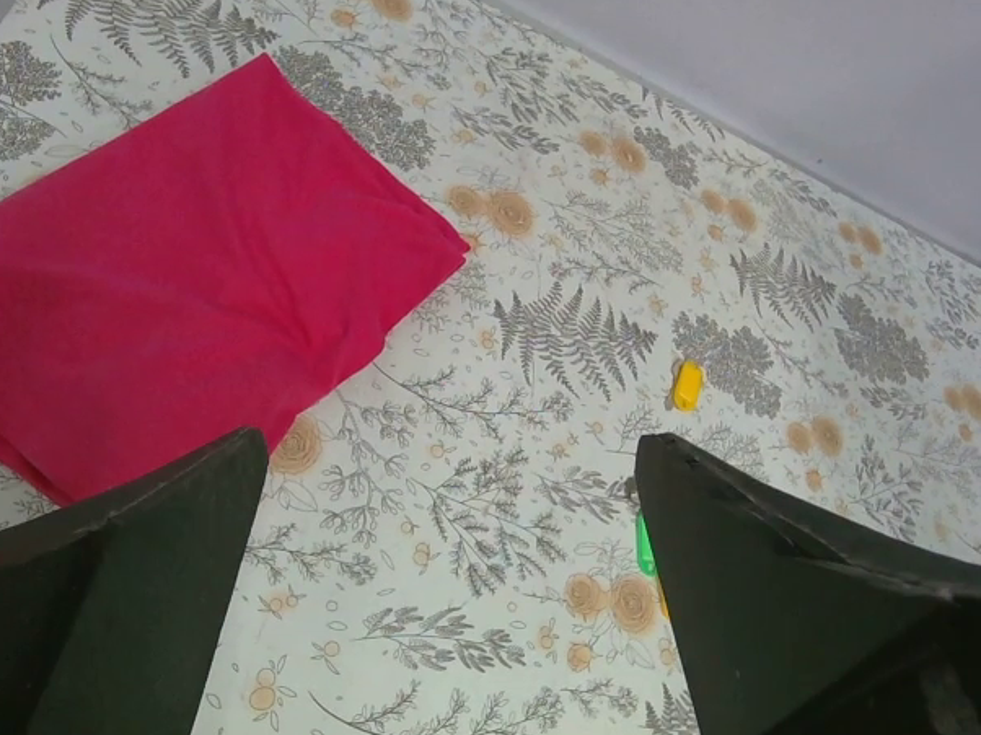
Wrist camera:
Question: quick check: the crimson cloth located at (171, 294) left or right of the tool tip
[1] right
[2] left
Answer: 2

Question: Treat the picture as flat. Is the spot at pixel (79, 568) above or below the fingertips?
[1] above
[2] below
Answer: 2

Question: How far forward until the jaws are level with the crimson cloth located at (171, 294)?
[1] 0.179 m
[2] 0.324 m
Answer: 1

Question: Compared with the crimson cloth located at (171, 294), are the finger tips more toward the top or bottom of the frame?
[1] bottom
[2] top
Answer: 1

